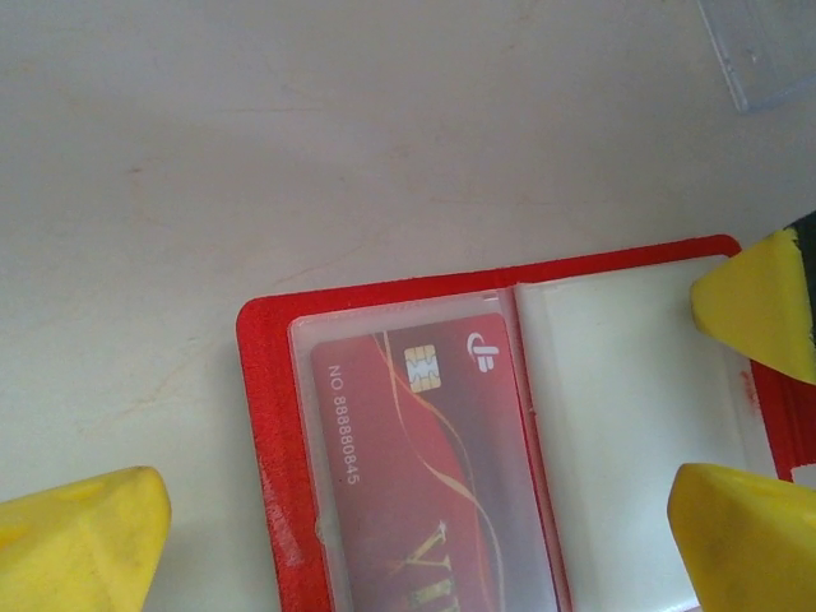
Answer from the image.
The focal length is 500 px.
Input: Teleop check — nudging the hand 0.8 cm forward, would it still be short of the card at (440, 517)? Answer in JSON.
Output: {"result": true}
